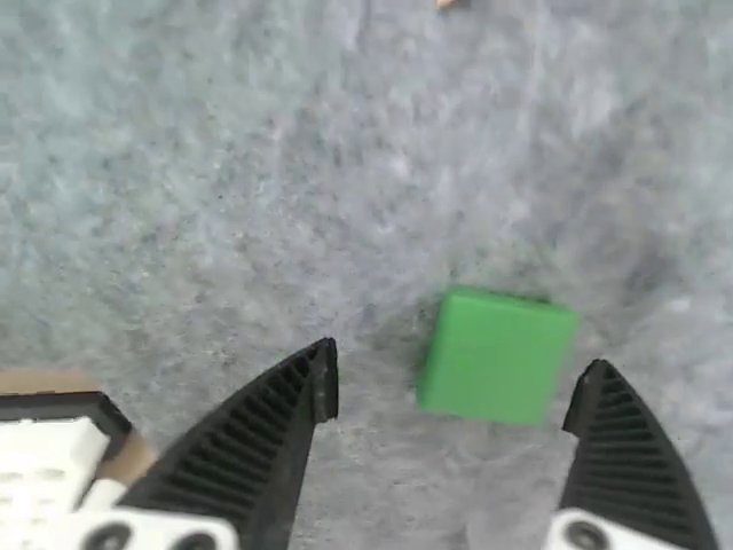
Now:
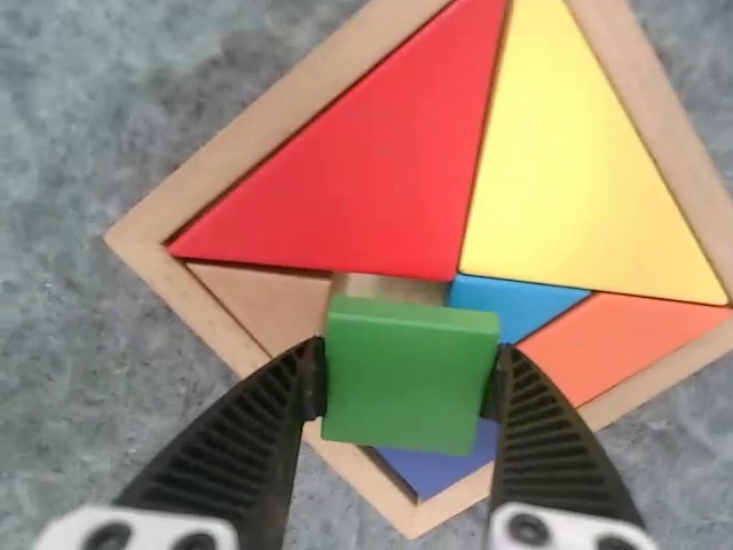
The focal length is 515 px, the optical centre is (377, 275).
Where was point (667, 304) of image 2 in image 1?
out of view
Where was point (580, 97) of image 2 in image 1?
out of view
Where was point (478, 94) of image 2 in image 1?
out of view
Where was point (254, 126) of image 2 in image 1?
out of view
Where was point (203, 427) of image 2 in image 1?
on the gripper
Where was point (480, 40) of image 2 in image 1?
out of view
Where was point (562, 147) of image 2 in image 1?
out of view
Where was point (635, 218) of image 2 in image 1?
out of view
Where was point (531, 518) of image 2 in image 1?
on the gripper
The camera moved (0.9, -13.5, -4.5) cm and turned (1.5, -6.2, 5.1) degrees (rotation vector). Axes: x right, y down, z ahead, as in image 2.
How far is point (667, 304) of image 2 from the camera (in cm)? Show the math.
In image 1: out of view, so can't triangulate
Depth ≈ 13.3 cm
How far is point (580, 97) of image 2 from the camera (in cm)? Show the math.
In image 1: out of view, so can't triangulate
Depth ≈ 11.5 cm
